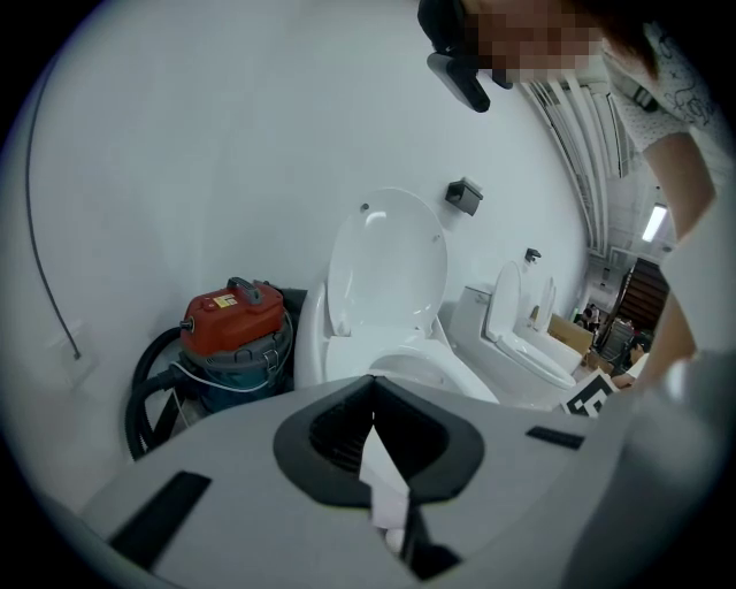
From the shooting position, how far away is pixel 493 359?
2.360 feet

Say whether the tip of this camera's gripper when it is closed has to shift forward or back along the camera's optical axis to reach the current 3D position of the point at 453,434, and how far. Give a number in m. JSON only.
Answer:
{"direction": "back", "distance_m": 0.063}

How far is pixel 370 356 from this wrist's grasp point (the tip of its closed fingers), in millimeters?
267

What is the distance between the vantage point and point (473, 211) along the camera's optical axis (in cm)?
79.6

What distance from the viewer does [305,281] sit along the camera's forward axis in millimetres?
736

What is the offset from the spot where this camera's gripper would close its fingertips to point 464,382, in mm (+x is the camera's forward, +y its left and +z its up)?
(248, -215, -161)

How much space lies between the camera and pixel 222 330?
1.063 feet

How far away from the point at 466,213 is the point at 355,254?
84.7 centimetres

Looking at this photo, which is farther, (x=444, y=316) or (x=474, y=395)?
(x=444, y=316)

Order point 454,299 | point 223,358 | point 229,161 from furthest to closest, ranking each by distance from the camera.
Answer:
point 454,299, point 229,161, point 223,358

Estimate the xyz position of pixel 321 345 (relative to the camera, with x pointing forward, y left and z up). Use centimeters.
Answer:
(33.7, 9.9, -10.8)

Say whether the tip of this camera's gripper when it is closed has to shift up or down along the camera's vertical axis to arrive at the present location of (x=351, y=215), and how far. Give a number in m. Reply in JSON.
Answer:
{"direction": "up", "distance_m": 0.238}

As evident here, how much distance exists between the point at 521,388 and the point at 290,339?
39.31 inches

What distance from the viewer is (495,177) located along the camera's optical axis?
0.874 metres

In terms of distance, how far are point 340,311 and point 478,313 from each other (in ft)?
2.440

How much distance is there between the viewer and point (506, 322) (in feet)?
2.816

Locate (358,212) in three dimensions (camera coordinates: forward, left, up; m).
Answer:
(0.401, 0.030, 0.197)

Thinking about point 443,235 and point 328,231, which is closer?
point 443,235

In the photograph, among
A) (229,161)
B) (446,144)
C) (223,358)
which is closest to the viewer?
(223,358)

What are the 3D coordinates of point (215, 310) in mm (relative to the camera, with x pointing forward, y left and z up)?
(337, 374, -42)

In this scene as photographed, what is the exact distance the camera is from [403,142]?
2.127ft

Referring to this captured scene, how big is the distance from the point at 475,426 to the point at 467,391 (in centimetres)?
37.9

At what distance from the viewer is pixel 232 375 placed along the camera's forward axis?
331 mm

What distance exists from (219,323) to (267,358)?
14.2 cm

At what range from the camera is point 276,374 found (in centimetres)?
42.7

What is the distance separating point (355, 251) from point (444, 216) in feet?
2.262
